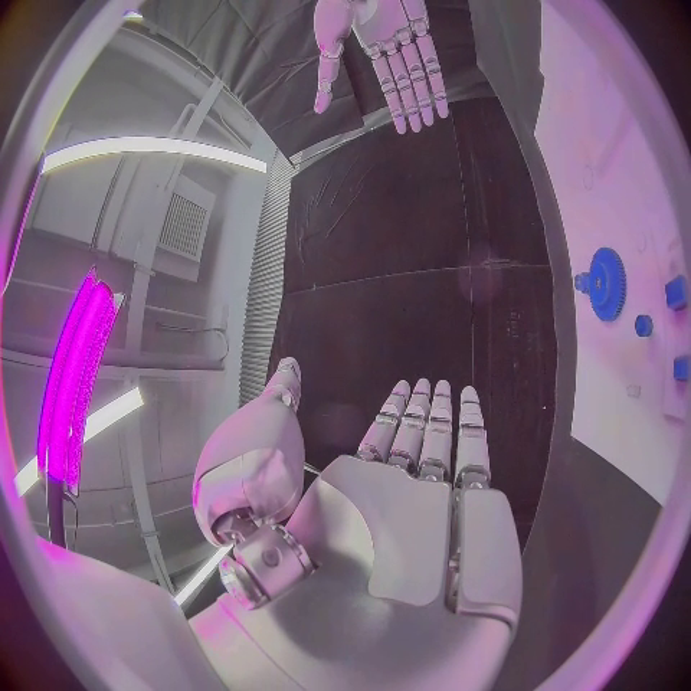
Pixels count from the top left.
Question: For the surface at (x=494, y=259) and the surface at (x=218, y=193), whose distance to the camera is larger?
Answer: The surface at (x=218, y=193) is the more distant one.

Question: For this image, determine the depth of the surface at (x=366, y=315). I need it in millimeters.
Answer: The depth is 811 millimeters.

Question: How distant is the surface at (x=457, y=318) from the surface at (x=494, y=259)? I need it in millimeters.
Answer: 235 millimeters or so.

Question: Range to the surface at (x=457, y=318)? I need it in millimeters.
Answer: About 649 millimeters.

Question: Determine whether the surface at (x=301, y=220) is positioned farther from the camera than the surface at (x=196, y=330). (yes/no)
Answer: No.

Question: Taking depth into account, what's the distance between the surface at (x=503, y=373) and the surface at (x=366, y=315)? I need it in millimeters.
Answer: It's about 565 millimeters.

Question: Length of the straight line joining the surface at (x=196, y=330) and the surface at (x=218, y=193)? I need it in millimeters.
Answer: Close to 1094 millimeters.

